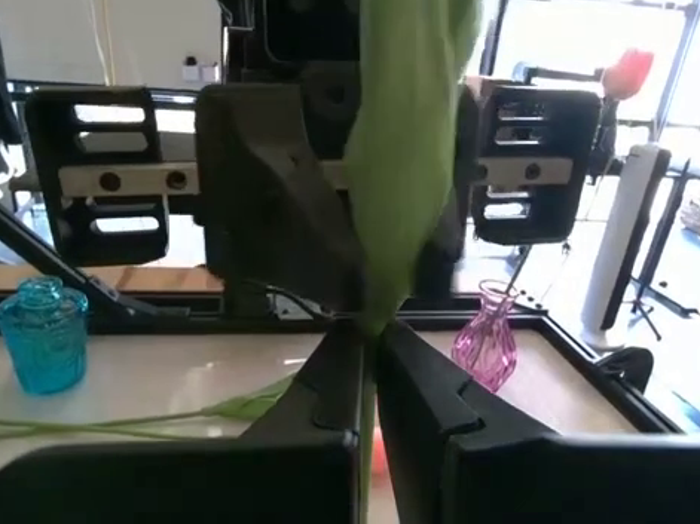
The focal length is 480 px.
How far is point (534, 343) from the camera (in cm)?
58.0
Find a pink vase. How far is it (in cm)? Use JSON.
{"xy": [491, 334], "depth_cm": 45.8}
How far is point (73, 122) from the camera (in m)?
0.15
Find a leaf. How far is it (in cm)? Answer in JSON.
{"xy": [406, 138], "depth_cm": 8.8}
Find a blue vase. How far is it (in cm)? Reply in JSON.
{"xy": [43, 334], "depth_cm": 40.2}
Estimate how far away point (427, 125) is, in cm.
8.7
